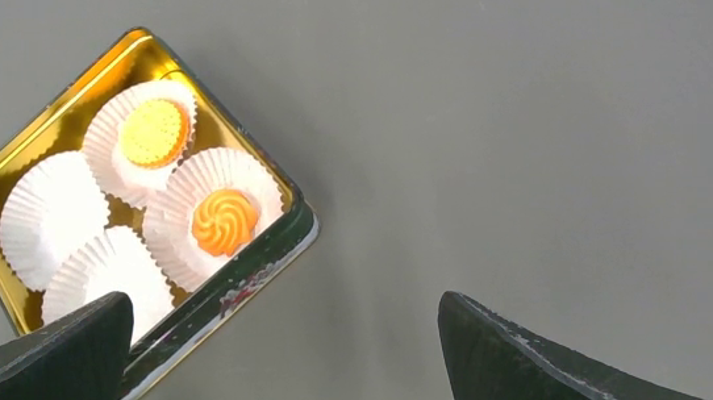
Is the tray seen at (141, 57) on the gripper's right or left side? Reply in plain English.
To reach the tray seen at (141, 57), the hand has to go left.
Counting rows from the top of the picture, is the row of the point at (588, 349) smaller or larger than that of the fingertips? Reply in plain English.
The row number is larger for the point at (588, 349).
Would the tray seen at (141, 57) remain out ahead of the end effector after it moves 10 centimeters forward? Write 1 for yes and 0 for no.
1
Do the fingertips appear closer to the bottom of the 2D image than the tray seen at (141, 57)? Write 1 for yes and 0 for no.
1.
